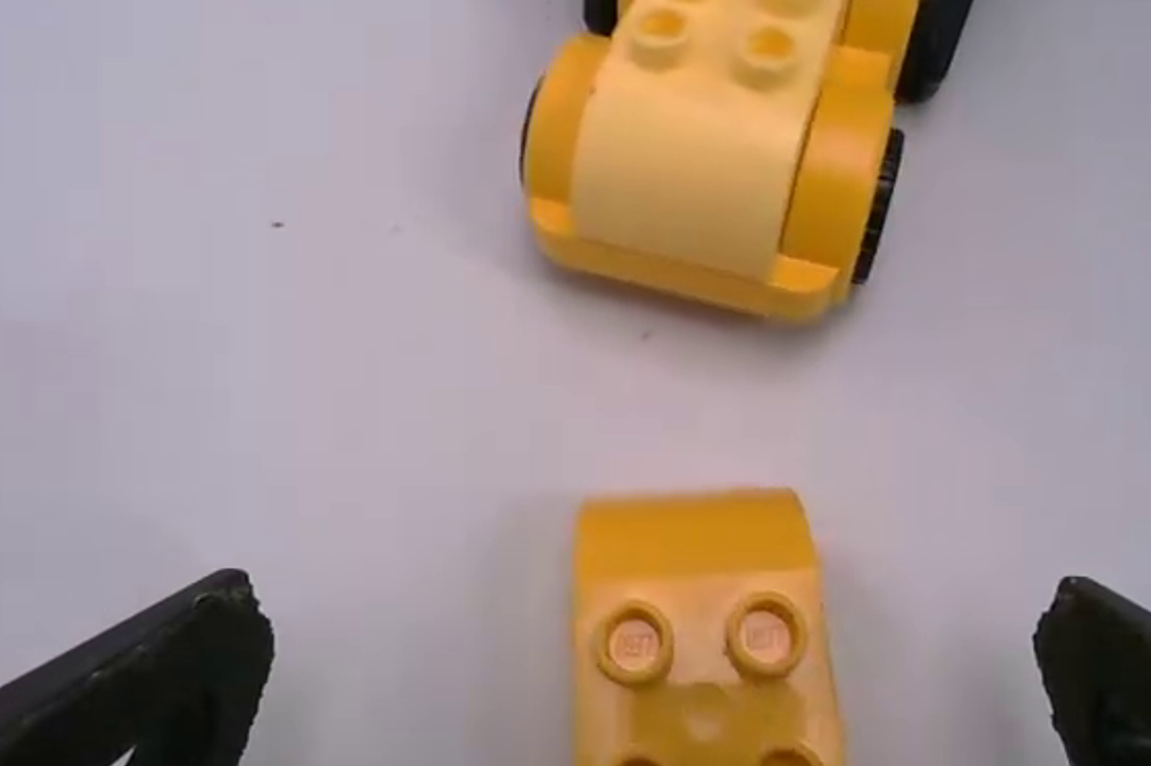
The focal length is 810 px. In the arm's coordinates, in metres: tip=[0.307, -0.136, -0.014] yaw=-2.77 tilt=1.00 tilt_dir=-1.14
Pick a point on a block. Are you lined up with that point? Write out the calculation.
Block: pixel (701, 715)
Spot straight below the gripper: (652, 626)
Offset right in the image: about 0.006 m
Offset up in the image: about -0.010 m
Image right, in the arm's axes = (cos(yaw), sin(yaw)) = (cos(-2.77), sin(-2.77)) = (-0.932, -0.363)
Image up, in the arm's axes = (-sin(yaw), cos(yaw)) = (0.363, -0.932)
Move = offset right * image right + offset up * image up = 0.006 * (-0.932, -0.363) + (-0.010) * (0.363, -0.932) = (-0.009, 0.007) m
Target = tip + move = (0.307, -0.136) + (-0.009, 0.007) = (0.298, -0.129) m
Length of the move = sqrt((-0.009)^2 + 0.007^2) = 0.011 m
Lined up (within 0.02 m)? 0.011 < 0.02, so yes
